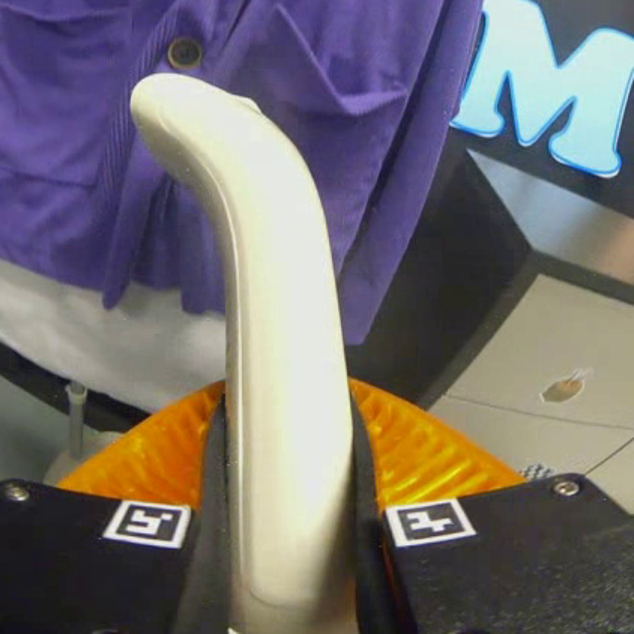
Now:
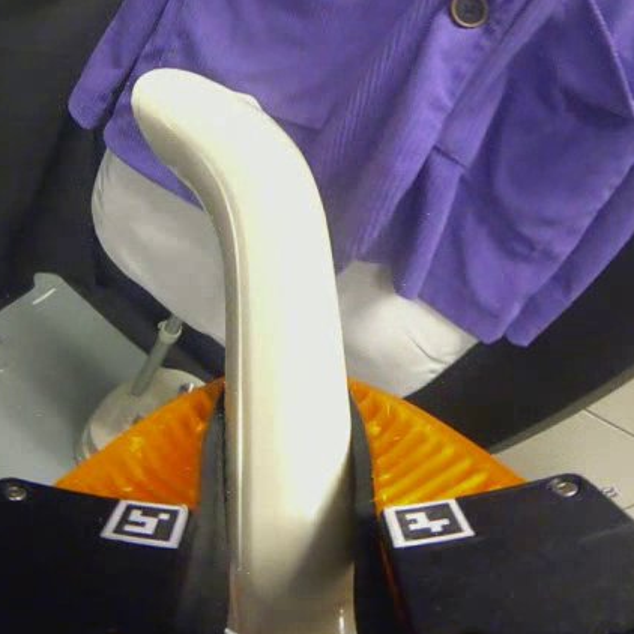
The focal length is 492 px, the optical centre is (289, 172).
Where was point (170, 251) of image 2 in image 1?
[19, 312]
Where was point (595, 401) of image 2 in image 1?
[450, 386]
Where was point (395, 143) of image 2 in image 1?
[138, 185]
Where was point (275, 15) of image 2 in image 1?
[43, 92]
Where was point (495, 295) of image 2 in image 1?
hidden
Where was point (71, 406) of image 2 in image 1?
hidden
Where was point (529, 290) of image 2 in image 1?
hidden
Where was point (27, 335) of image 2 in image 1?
out of view
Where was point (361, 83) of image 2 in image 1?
[113, 136]
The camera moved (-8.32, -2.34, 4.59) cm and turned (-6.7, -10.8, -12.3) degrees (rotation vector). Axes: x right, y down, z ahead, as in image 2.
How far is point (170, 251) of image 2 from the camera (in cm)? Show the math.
In image 1: (19, 312)
Lens distortion: too large to triangulate
Estimated depth ≈ 34.7 cm
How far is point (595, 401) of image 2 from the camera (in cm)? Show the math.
In image 1: (450, 386)
Lens distortion: too large to triangulate
Estimated depth ≈ 27.6 cm
